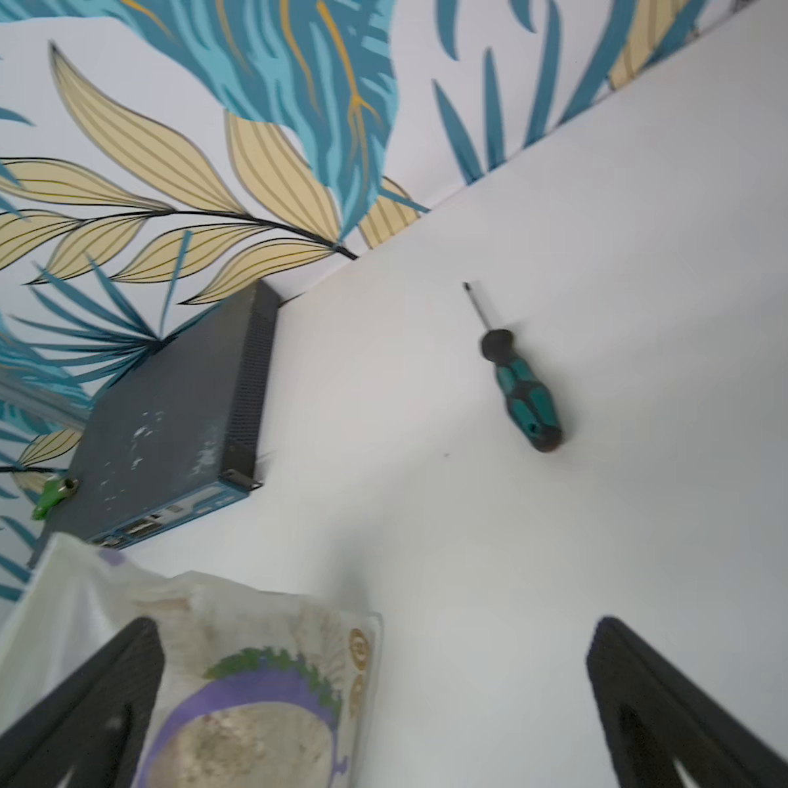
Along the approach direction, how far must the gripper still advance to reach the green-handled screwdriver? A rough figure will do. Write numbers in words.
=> One hundred eighty-nine millimetres.
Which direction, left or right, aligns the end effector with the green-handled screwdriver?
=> Right.
